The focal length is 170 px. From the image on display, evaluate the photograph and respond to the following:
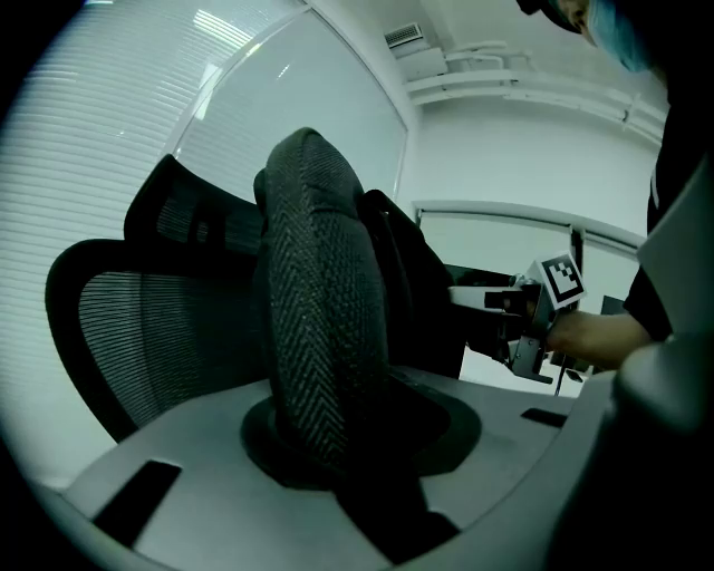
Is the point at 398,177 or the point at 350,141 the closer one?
the point at 350,141

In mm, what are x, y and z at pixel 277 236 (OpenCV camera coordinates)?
(-41, -24, 78)

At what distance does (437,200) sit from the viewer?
1.348 m

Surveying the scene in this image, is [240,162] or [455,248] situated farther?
[455,248]

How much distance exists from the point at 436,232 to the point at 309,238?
168.5 centimetres

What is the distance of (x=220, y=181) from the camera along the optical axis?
0.376 m

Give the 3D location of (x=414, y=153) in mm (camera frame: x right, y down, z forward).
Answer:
(550, -1308, 1386)

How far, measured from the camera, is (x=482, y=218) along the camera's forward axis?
129.5 cm

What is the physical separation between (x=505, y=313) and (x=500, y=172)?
168.8 centimetres

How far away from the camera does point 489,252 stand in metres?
1.249

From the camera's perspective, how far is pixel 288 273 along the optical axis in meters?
0.075

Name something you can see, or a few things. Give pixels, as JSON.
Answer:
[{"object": "bag", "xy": [325, 334]}]

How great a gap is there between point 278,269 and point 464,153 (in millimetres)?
1994

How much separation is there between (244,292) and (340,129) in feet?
2.923

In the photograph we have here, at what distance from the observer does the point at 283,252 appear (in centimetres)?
7.7

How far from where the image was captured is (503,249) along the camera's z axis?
1.180 m

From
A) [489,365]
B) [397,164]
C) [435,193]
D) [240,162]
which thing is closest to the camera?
[240,162]

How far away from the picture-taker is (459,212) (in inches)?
55.32
